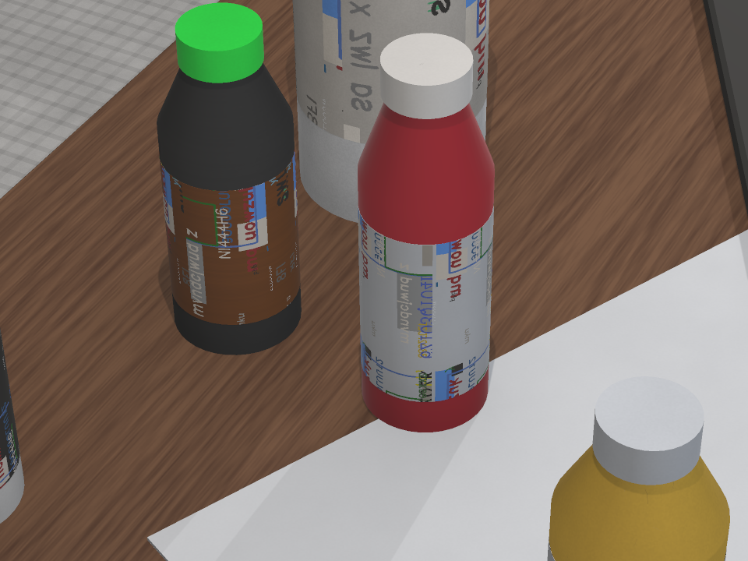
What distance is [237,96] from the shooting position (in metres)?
0.755

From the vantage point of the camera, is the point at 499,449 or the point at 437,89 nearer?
the point at 437,89

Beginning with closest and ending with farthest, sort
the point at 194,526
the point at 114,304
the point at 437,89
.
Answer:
the point at 437,89 < the point at 194,526 < the point at 114,304

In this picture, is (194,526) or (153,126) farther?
(153,126)

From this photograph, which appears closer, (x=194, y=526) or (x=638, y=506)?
(x=638, y=506)

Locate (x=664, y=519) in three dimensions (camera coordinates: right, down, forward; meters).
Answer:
(0.080, 0.066, 0.609)

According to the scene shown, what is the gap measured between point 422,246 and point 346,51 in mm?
126

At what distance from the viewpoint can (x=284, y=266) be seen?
31.61 inches

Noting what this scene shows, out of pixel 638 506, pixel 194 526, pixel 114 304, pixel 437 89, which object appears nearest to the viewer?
pixel 638 506

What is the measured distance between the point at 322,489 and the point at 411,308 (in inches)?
2.83

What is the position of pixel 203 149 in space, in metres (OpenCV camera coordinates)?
(-0.059, -0.045, 0.760)

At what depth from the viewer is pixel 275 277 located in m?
0.802

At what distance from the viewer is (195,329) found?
2.678 feet

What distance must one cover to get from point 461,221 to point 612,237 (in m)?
0.158

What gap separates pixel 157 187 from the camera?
0.897 metres

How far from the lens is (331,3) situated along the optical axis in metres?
0.817

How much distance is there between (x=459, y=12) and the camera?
0.822 m

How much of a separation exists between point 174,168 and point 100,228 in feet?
0.373

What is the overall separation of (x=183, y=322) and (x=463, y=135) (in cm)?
15.8

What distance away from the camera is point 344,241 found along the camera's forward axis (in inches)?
34.22

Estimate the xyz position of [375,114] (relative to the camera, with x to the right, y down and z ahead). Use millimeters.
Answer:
(0, -63, 841)

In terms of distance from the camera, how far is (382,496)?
75.9cm

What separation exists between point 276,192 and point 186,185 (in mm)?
32
